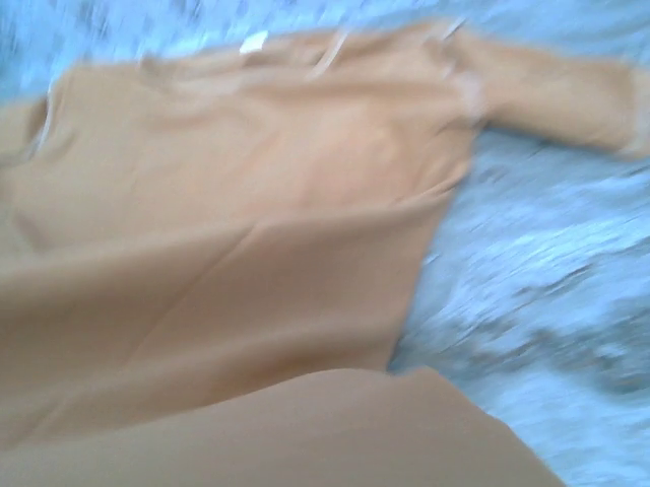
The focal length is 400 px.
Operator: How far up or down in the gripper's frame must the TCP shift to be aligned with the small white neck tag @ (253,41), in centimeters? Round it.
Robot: 9 cm up.
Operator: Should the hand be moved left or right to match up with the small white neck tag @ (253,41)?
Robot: Left.
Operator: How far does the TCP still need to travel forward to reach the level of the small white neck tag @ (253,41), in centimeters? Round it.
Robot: 43 cm.
